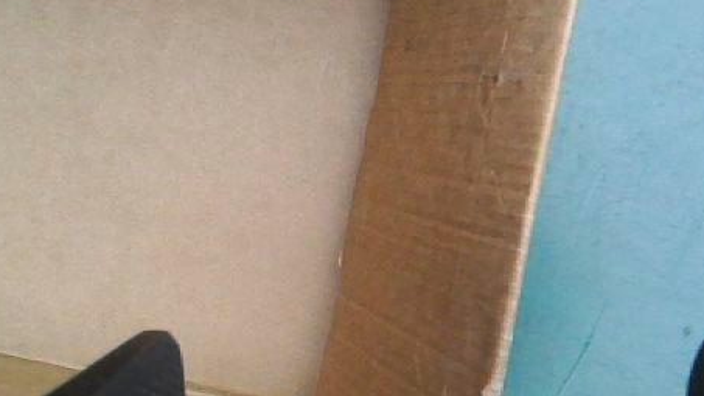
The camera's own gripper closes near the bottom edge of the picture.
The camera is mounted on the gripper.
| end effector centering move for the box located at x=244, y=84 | Left by 7.3 centimeters, up by 0.5 centimeters. |
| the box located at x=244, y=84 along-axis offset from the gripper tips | 19.3 centimeters. |
